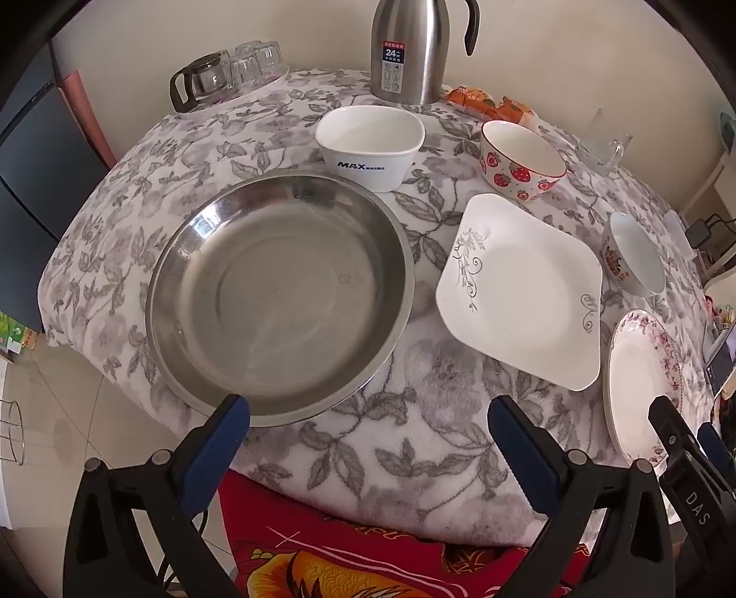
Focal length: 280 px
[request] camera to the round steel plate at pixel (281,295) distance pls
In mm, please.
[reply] 238 mm.
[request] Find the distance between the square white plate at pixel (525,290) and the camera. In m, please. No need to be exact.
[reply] 0.24 m.
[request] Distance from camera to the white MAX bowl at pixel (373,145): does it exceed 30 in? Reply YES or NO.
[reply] NO.
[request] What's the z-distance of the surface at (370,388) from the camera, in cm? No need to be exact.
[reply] 21 cm.
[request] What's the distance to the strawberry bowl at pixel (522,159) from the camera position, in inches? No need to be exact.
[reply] 12 in.
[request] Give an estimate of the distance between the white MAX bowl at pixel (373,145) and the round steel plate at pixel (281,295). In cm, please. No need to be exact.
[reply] 22 cm.
